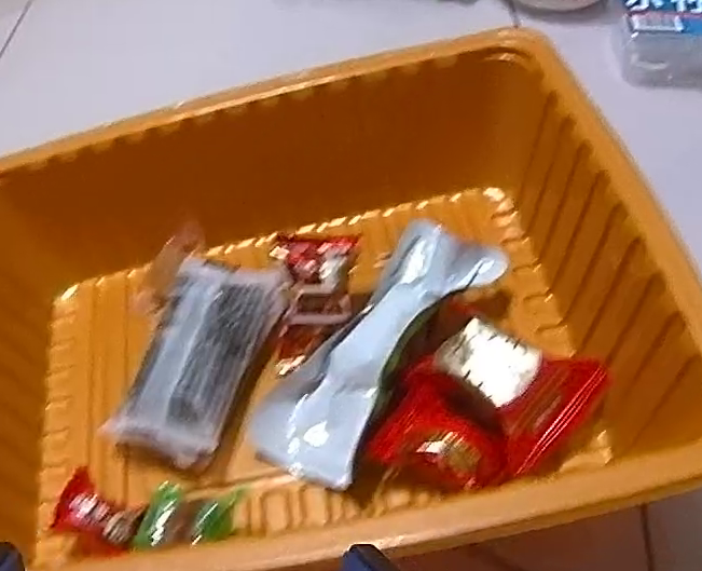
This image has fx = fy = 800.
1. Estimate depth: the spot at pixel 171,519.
Roughly 0.265 m.
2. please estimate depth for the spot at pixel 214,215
Roughly 0.362 m.
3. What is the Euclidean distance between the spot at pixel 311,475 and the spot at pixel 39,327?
Roughly 0.149 m.
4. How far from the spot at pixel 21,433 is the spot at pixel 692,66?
Roughly 0.384 m.
